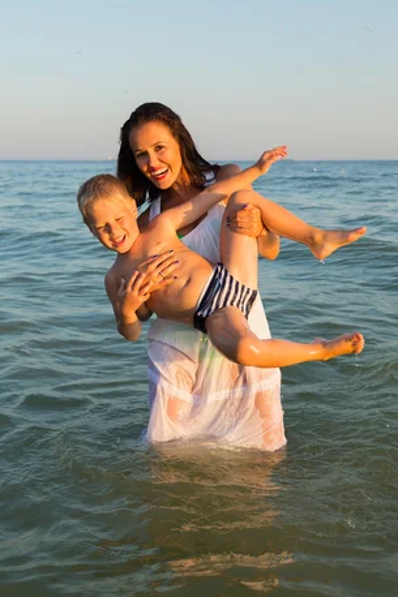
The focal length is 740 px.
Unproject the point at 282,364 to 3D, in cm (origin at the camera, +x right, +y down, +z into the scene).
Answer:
(43, 34, 384)

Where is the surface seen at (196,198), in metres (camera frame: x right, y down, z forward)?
(-0.02, -0.60, 4.42)

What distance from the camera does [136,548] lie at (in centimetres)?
359

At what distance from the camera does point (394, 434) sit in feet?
16.2

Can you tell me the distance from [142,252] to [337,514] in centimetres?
182

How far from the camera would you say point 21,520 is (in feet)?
12.8

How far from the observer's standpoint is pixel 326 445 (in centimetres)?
486

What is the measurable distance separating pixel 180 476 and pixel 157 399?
47cm

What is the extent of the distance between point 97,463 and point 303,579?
172 centimetres

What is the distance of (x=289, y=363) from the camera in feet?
12.6

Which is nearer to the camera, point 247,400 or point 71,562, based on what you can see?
point 71,562

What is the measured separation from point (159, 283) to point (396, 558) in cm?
189

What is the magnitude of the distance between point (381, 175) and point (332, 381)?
43.4 meters

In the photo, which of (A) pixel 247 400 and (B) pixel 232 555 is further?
(A) pixel 247 400

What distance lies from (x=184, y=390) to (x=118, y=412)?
1.30m

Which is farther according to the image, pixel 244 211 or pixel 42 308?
pixel 42 308

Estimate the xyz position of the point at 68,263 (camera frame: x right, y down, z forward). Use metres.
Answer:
(-2.17, -0.58, 12.29)

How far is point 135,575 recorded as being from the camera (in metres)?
3.34

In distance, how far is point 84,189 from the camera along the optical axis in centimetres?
437

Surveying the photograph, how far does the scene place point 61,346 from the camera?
738 cm

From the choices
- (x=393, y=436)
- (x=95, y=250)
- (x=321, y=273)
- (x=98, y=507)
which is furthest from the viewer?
(x=95, y=250)

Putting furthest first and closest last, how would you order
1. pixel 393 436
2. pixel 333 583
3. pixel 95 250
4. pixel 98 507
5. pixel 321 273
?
pixel 95 250
pixel 321 273
pixel 393 436
pixel 98 507
pixel 333 583

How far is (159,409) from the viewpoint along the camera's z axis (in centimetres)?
446
